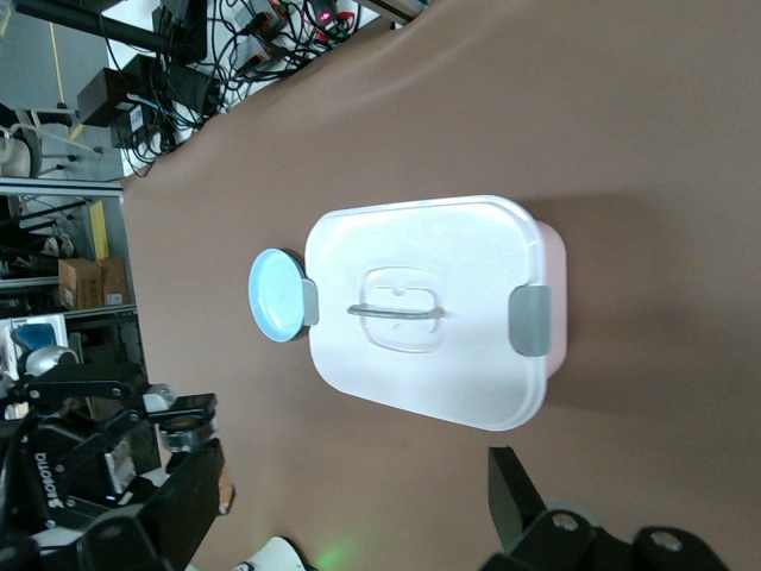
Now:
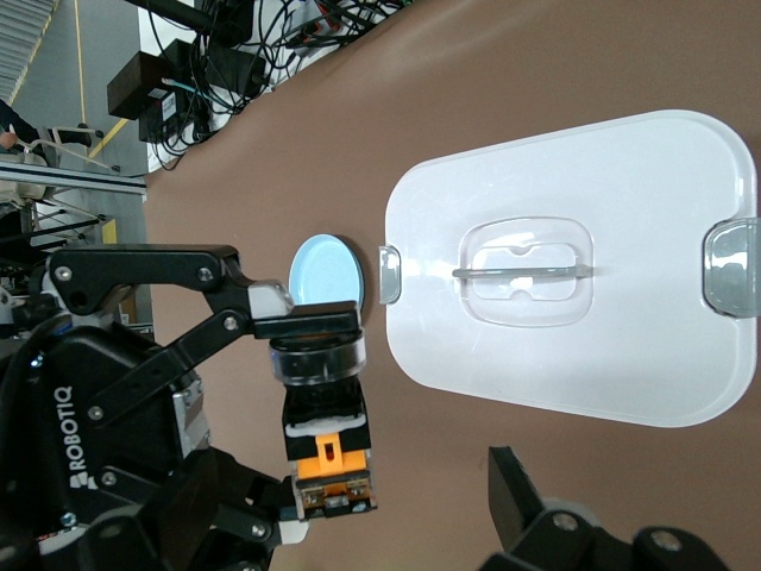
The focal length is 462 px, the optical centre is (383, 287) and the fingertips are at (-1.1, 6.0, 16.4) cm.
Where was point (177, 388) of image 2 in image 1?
[108, 450]
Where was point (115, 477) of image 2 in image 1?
[75, 502]
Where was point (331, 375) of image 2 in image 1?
[191, 443]
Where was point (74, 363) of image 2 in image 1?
[46, 440]
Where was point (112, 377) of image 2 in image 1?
[68, 447]
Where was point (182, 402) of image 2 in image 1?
[111, 458]
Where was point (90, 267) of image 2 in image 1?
[50, 390]
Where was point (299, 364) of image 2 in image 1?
[174, 440]
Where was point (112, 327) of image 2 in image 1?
[68, 415]
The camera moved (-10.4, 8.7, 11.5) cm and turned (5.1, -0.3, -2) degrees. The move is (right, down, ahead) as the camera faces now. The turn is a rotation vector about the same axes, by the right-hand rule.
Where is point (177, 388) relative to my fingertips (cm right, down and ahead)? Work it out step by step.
Same point in image 1: (108, 450)
Lens distortion: small
Corrected for the turn = (108, 450) rotated by (-5.1, 0.3, 2) degrees = (95, 487)
Shift in y = 487 − 388 = 99 px
Pixels from centre = 487 − 287 = 200 px
Depth = (focal length × move down − pixels from centre × move ahead) ÷ shift = (462 × 8.7 − 200 × 11.5) ÷ 99 = (4019.4 − 2300) ÷ 99 = 1719.4 ÷ 99 = 17.4 cm
Right of the camera = (x − centre x) × depth ÷ focal length = (177 − 383) × 17.4 ÷ 462 = -7.8 cm
Down from the camera = (y − centre y) × depth ÷ focal length = (388 − 287) × 17.4 ÷ 462 = 3.8 cm
From the fingertips = (right, down, depth) − fingertips = (-7.8, 3.8, 17.4) − (-1.1, 6.0, 16.4) = (-6.7, -2.2, 1.0) cm
Between the fingers? no
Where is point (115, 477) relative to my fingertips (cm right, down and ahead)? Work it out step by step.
Same point in image 1: (75, 502)
Lens distortion: small
Corrected for the turn = (75, 502) rotated by (-5.1, 0.3, 2) degrees = (56, 542)
Shift in y = 542 − 477 = 65 px
Pixels from centre = 542 − 287 = 255 px
Depth = (focal length × move down − pixels from centre × move ahead) ÷ shift = (462 × 8.7 − 255 × 11.5) ÷ 65 = (4019.4 − 2932.5) ÷ 65 = 1086.9 ÷ 65 = 16.7 cm
Right of the camera ≈ -9.8 cm
Down from the camera ≈ 7.0 cm
From the fingertips = (right, down, depth) − fingertips = (-9.8, 7.0, 16.7) − (-1.1, 6.0, 16.4) = (-8.7, 1.0, 0.3) cm
Between the fingers? no
